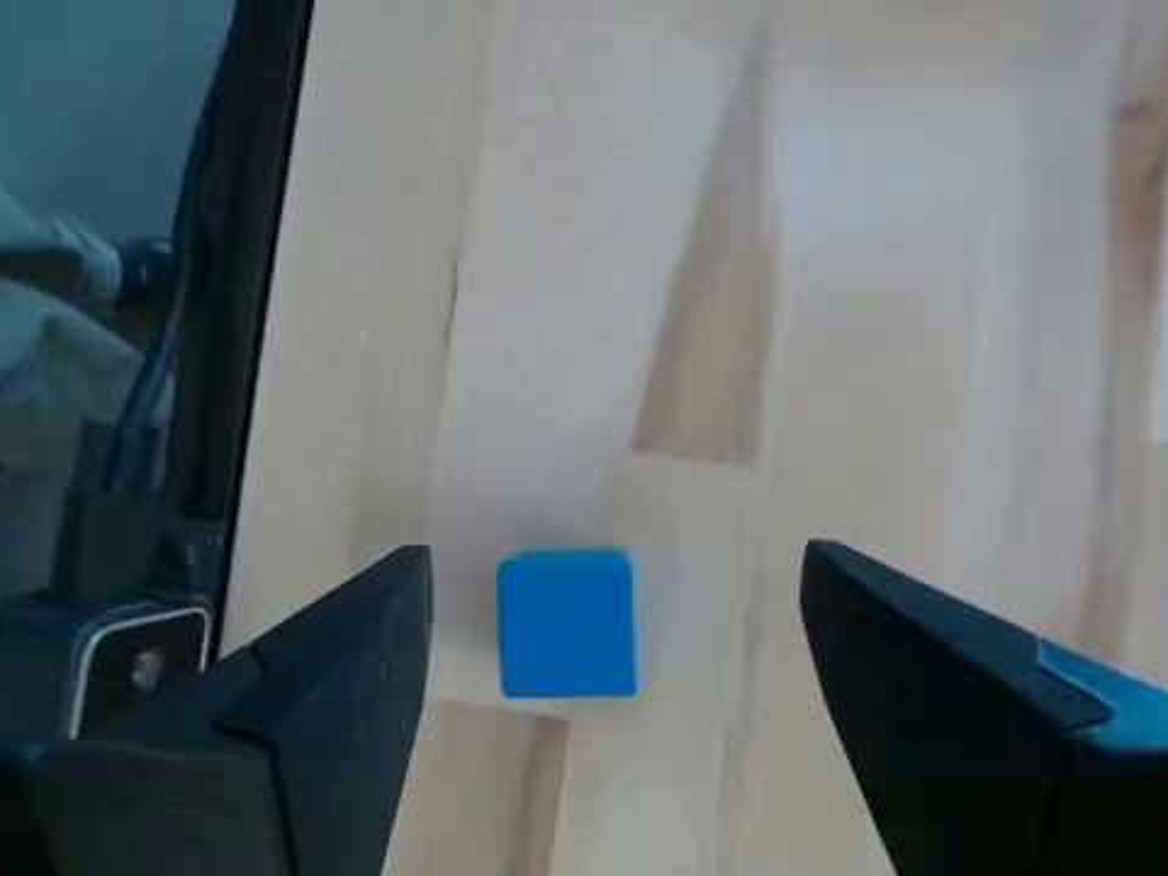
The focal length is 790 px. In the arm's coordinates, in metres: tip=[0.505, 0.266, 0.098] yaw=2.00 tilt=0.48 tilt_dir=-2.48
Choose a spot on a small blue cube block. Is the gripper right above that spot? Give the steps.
Small blue cube block: pixel (565, 587)
Where the gripper would land: (636, 548)
Gap right in the image ≈ -0.015 m
Gap up in the image ≈ -0.007 m
Image right, in the arm's axes = (cos(yaw), sin(yaw)) = (cos(2.00), sin(2.00)) = (-0.416, 0.909)
Image up, in the arm's axes = (-sin(yaw), cos(yaw)) = (-0.909, -0.416)
Move = gap right · image right + gap up · image up = -0.015 · (-0.416, 0.909) + (-0.007) · (-0.909, -0.416) = (0.013, -0.011) m
Target = tip + move = (0.505, 0.266) + (0.013, -0.011) = (0.518, 0.255) m
Length of the move = √(0.013² + (-0.011)²) = 0.017 m
Lined up (within 0.02 m)? 0.017 < 0.02, so yes
